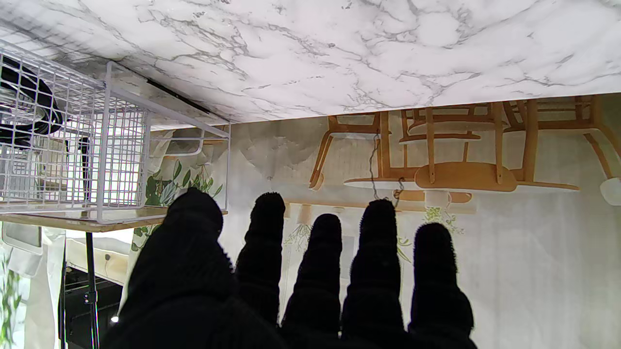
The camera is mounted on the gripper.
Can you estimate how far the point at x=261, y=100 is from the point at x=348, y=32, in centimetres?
roughly 20.1 cm
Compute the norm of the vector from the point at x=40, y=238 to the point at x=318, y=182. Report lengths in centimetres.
roughly 162.2 cm
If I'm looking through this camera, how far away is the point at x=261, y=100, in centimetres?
roughly 38.8 cm
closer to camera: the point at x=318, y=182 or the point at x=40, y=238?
the point at x=318, y=182
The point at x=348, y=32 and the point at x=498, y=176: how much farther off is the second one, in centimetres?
roughly 29.8 cm
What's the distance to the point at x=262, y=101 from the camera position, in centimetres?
roughly 39.3 cm
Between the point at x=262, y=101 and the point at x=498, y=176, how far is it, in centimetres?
roughly 46.6 cm
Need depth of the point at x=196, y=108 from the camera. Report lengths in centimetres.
roughly 42.4 cm
